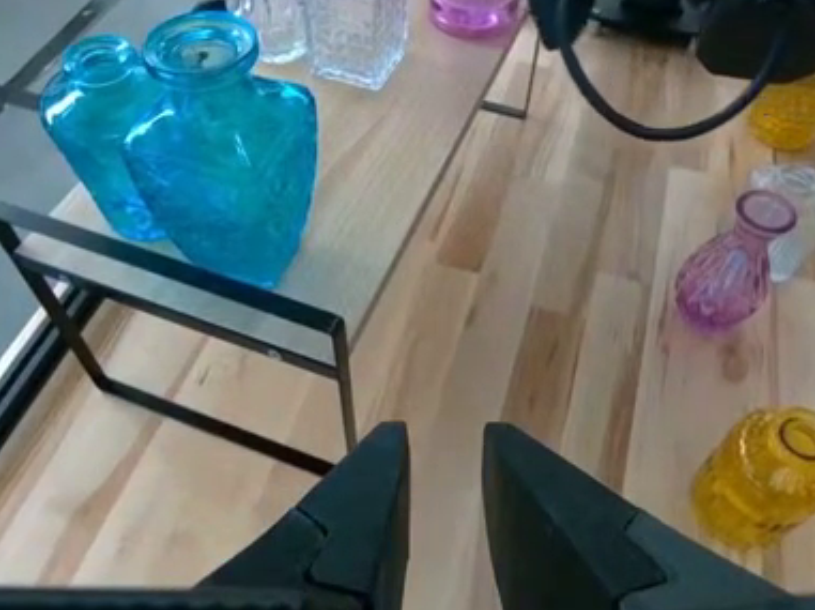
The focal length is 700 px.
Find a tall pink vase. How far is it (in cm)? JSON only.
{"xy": [475, 9], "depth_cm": 47.4}
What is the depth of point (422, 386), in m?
0.494
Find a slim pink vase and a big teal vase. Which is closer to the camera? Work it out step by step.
Slim pink vase: at (721, 285), depth ≈ 47.6 cm
Big teal vase: at (223, 142), depth ≈ 28.3 cm
Compare the depths: 28.3 < 47.6
Closer to the camera: big teal vase
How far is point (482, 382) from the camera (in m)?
0.496
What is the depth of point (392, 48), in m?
0.454
